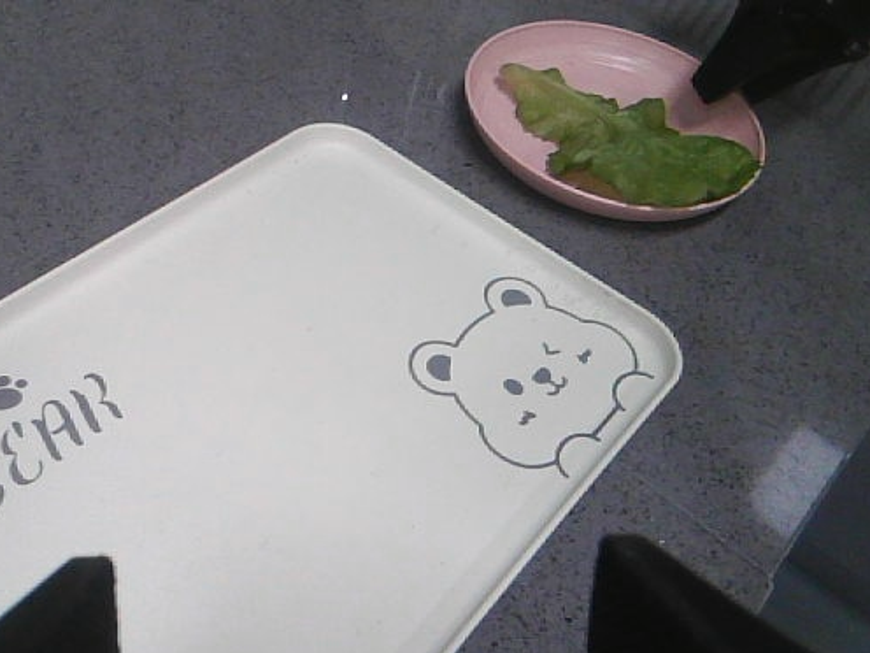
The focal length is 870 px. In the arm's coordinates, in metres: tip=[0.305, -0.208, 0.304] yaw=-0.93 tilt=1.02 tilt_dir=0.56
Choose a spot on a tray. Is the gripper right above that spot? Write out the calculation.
Tray: at (283, 399)
Going straight down, the gripper lands: below the picture
Offset right in the picture ≈ 0.003 m
Offset up in the picture ≈ 0.196 m
Picture right, in the arm's axes = (cos(yaw), sin(yaw)) = (cos(-0.93), sin(-0.93)) = (0.598, -0.802)
Picture up, in the arm's axes = (-sin(yaw), cos(yaw)) = (0.802, 0.598)
Move = offset right × picture right + offset up × picture up = 0.003 × (0.598, -0.802) + 0.196 × (0.802, 0.598) = (0.159, 0.115) m
Target = tip + move = (0.305, -0.208) + (0.159, 0.115) = (0.464, -0.093) m
Distance to move = √(0.159² + 0.115²) = 0.196 m
Lined up (within 0.02 m)? 0.196 ≥ 0.02, so no
